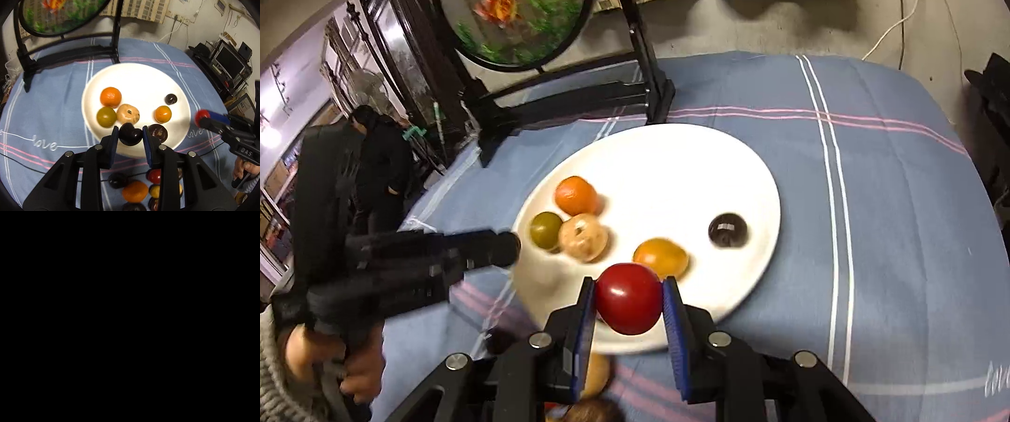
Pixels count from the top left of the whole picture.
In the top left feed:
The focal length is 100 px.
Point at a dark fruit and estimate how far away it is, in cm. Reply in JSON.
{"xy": [130, 136], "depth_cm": 11.5}
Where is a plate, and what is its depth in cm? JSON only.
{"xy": [162, 77], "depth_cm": 28.2}
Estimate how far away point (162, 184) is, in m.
0.043
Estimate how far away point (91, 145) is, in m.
0.173
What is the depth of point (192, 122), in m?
0.236
